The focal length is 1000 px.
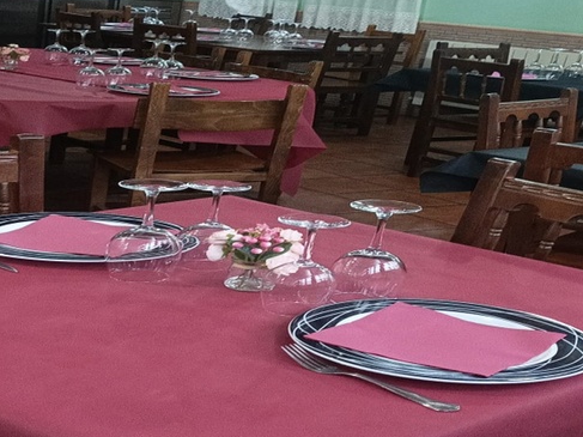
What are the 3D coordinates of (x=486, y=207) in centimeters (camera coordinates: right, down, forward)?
(38, -2, 193)

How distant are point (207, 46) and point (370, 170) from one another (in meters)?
1.35

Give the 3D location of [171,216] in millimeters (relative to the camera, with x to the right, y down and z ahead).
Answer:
(-211, -4, 1762)

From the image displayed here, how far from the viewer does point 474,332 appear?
1257 mm

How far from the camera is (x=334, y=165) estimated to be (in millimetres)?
6441

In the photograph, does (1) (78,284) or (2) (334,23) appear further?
(2) (334,23)

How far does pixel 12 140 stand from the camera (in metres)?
1.77

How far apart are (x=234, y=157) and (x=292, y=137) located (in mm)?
709

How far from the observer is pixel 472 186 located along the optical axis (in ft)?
10.5

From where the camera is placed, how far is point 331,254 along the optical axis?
1.62m

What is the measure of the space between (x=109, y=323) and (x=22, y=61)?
318cm

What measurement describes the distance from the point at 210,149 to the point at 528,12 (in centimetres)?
558

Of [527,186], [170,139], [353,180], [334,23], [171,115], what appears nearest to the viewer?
[527,186]

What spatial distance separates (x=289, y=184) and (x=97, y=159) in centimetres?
93

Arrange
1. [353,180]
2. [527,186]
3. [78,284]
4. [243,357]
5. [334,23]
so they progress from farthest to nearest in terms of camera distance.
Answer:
[334,23] > [353,180] > [527,186] > [78,284] > [243,357]

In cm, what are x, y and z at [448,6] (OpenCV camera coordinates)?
(149, -202, 945)

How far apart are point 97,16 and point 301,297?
5.36 metres

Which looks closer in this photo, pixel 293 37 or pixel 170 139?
pixel 170 139

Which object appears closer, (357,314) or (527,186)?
(357,314)

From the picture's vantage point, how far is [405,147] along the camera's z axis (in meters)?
7.65

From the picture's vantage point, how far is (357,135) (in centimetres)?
795

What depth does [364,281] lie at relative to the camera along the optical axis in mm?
1439

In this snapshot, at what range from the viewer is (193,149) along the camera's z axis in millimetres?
4164
